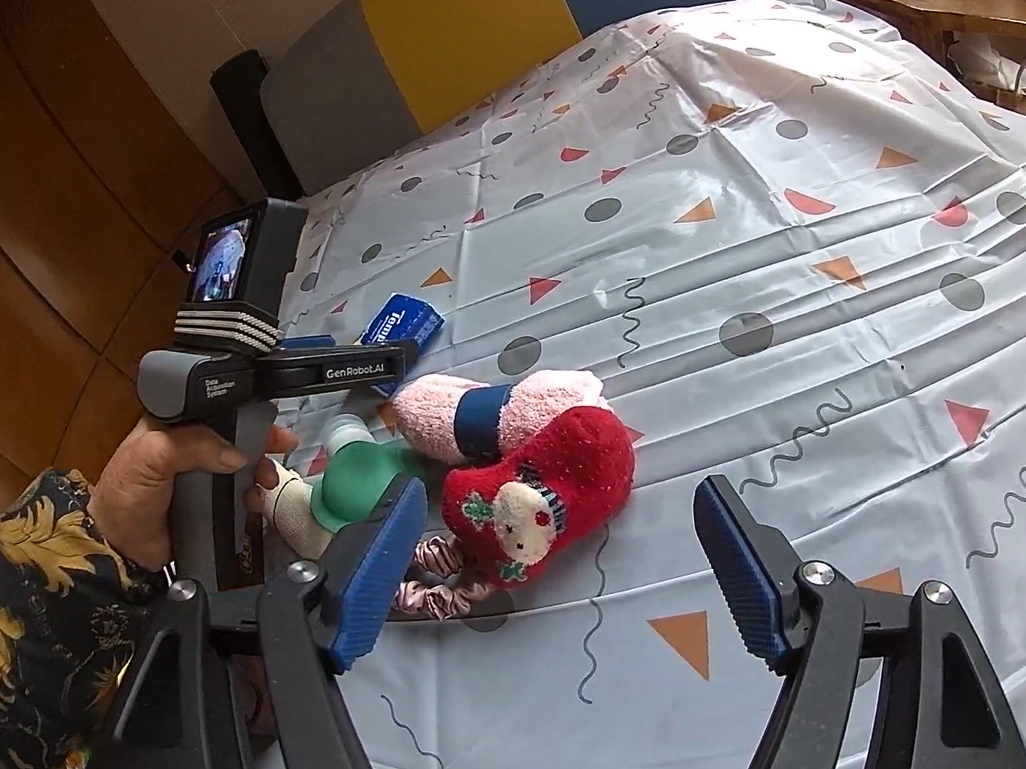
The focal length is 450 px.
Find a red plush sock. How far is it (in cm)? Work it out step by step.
Position in the image: (540, 497)
Edges: (459, 541), (632, 450)
Apparent size = sqrt((632 - 459)**2 + (541 - 450)**2) = 195 px
True size ~ 8.6 cm
Depth = focal length * true size / apparent size = 450 * 8.6 / 195 = 19.8 cm
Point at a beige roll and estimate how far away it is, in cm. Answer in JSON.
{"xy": [294, 512], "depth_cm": 24.5}
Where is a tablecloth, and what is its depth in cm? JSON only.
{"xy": [783, 287], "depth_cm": 23.6}
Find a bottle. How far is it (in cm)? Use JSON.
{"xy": [357, 482], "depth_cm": 23.4}
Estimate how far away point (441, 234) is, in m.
0.450
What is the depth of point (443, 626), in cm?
19.7
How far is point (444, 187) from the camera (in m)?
0.519
